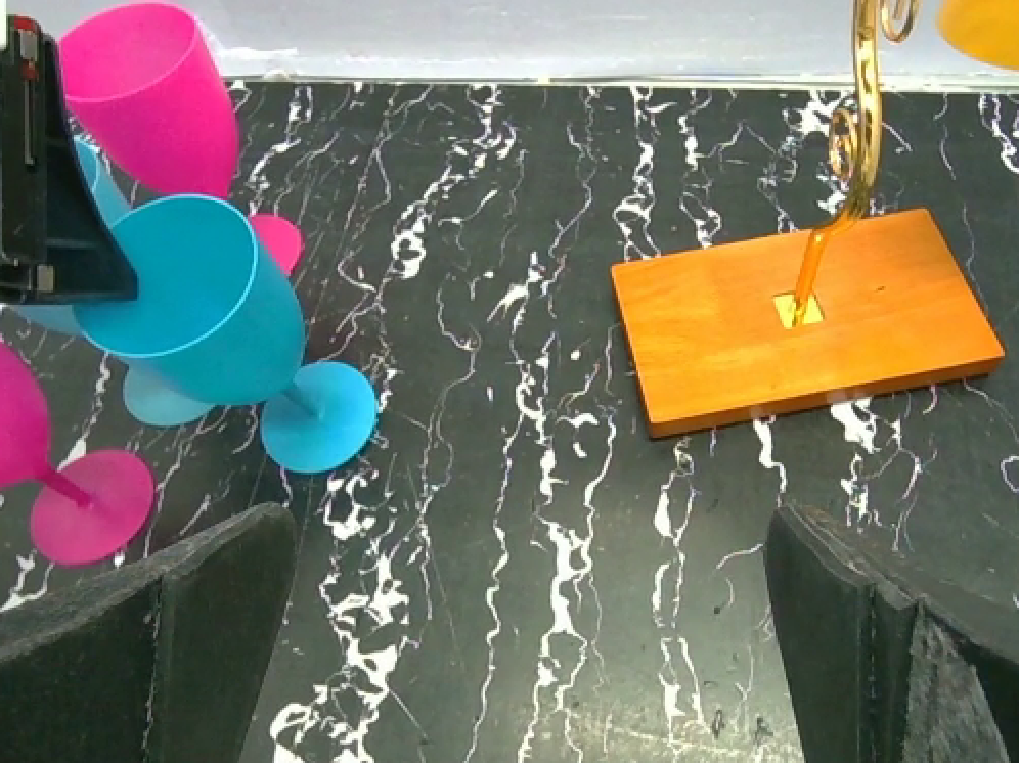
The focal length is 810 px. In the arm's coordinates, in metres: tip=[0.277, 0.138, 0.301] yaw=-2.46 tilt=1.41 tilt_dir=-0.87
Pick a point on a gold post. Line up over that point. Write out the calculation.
Gold post: at (887, 1)
Going straight down, the gripper lands at: (613, 755)
Gap right in the image ≈ 0.133 m
Gap up in the image ≈ 0.249 m
Image right, in the arm's axes = (cos(yaw), sin(yaw)) = (cos(-2.46), sin(-2.46)) = (-0.777, -0.630)
Image up, in the arm's axes = (-sin(yaw), cos(yaw)) = (0.630, -0.777)
Move = gap right × image right + gap up × image up = 0.133 × (-0.777, -0.630) + 0.249 × (0.630, -0.777) = (0.054, -0.277) m
New position = tip + move = (0.277, 0.138) + (0.054, -0.277) = (0.331, -0.139) m
Distance to move = √(0.054² + (-0.277)²) = 0.282 m
Lined up before the move (within 0.02 m)? 0.282 ≥ 0.02, so no
